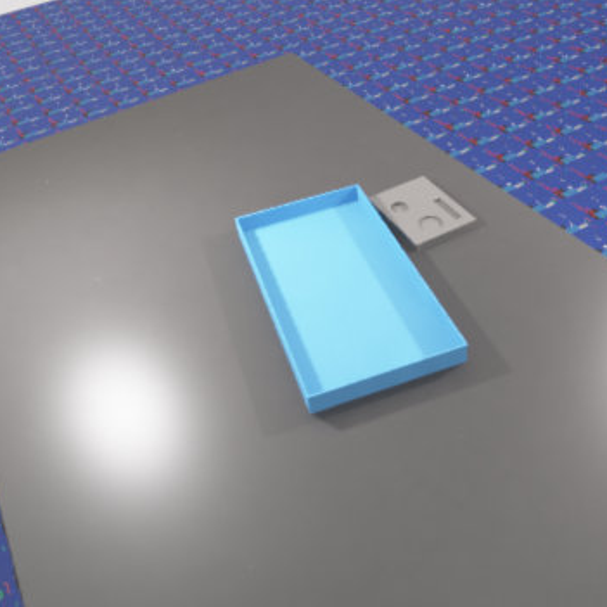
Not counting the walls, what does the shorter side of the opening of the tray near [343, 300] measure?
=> 0.21 m
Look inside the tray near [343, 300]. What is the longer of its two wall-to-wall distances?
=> 0.39 m
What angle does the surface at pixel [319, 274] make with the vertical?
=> 90°
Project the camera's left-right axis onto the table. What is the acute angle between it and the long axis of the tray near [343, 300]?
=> 73°
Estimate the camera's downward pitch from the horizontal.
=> 44°
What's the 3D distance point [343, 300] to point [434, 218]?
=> 0.23 m
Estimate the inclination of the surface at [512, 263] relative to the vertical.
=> 90°
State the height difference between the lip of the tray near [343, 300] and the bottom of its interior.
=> 0.03 m
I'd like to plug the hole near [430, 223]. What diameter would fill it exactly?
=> 0.04 m
